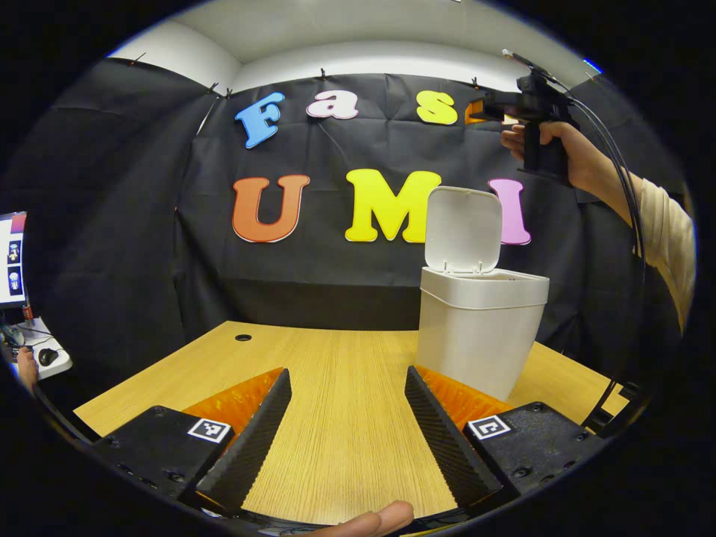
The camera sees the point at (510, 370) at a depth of 28.0 cm.
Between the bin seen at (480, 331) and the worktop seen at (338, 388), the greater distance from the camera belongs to the worktop.
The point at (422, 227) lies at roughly 75.6 cm from the camera.
